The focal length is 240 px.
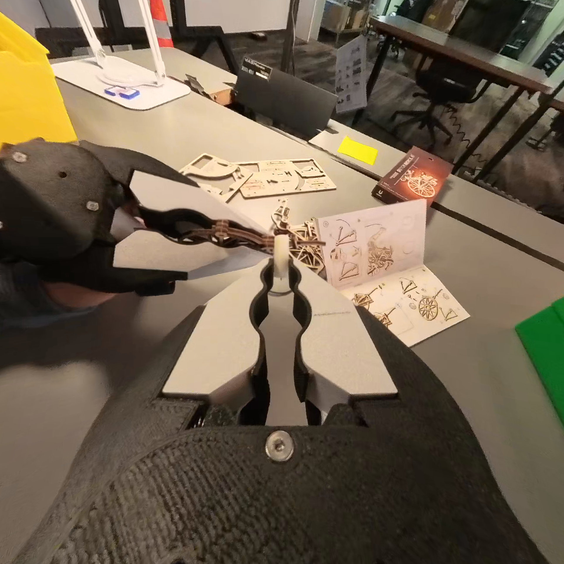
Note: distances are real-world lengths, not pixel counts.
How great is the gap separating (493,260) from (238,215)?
0.416 metres

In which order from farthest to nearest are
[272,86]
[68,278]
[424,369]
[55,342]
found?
[272,86] → [55,342] → [68,278] → [424,369]

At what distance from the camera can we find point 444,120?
2.768 metres

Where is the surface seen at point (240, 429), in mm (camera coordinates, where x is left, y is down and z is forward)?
(9, 33, 53)

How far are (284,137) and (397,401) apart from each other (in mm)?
528

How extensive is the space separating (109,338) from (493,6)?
342.0 cm

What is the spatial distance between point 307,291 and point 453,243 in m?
0.385

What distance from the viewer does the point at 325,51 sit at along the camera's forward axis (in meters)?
3.879

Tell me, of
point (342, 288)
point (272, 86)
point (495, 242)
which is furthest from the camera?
point (272, 86)

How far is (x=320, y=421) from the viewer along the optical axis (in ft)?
0.654

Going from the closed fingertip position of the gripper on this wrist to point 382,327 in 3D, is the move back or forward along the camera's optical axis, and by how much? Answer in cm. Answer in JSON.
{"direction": "back", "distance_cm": 6.8}

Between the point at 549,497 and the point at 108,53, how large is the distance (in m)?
1.021

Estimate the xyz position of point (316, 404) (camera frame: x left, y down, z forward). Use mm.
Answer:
(-11, 38, 74)

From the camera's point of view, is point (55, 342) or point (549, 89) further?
point (549, 89)

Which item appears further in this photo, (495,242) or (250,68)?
(250,68)

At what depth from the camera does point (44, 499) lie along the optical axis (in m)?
0.147

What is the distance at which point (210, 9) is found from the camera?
112.53 inches

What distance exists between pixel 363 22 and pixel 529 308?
7.004 meters

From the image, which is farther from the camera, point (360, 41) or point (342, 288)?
point (360, 41)

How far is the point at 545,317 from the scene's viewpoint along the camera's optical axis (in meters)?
0.264

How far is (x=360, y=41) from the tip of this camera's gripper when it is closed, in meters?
2.482

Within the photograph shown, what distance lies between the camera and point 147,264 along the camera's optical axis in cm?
14.3

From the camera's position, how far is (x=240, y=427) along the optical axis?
54 mm

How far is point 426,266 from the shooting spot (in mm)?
336

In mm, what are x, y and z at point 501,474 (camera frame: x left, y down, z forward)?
(-187, 164, 202)

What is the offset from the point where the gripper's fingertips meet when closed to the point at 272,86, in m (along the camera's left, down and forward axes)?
(0.022, -0.439, 0.395)

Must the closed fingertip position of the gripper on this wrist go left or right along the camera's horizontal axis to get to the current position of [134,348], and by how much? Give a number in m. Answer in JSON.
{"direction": "left", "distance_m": 0.128}
